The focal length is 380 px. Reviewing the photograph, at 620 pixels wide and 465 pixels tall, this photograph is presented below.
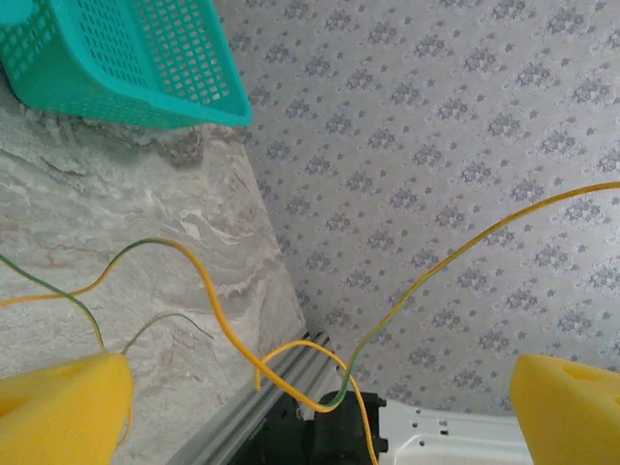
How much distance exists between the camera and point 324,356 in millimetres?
708

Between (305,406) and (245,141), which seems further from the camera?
(245,141)

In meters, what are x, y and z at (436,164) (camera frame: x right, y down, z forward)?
(0.213, -0.121, 0.665)

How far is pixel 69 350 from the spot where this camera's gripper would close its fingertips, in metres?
0.274

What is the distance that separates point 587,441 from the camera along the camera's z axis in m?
0.069

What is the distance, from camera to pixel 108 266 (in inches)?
13.39

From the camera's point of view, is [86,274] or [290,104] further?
[290,104]

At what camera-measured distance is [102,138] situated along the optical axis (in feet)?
1.259

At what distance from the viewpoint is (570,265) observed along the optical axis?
0.621 meters

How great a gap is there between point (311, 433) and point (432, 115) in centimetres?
53.2

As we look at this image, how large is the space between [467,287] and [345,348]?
10.22 inches

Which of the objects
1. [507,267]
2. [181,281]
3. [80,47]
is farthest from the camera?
[507,267]

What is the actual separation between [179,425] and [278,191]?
485mm

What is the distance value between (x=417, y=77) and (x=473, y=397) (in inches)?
22.96

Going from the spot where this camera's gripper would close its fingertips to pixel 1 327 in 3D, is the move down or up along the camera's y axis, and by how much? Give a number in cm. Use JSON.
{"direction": "down", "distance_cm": 2.8}

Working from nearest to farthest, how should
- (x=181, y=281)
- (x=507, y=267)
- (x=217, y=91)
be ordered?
(x=181, y=281)
(x=217, y=91)
(x=507, y=267)

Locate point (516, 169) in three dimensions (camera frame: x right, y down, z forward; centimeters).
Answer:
(33.6, -10.7, 62.8)

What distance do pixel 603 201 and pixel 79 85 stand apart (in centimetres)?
71.1

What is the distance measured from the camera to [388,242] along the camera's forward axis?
2.308 ft

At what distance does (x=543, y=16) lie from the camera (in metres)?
0.593

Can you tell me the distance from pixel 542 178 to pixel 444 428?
0.443m

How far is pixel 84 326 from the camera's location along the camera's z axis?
30.2cm

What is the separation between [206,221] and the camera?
506 millimetres

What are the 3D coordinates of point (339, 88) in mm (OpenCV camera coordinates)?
(46, -268, 702)

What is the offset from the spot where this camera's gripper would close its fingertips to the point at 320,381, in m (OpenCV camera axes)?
(0.008, 0.221, 0.563)

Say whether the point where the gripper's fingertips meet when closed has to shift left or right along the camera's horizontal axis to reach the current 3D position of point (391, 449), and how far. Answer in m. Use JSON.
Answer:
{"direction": "right", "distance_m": 0.076}

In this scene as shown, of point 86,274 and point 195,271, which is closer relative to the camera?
point 86,274
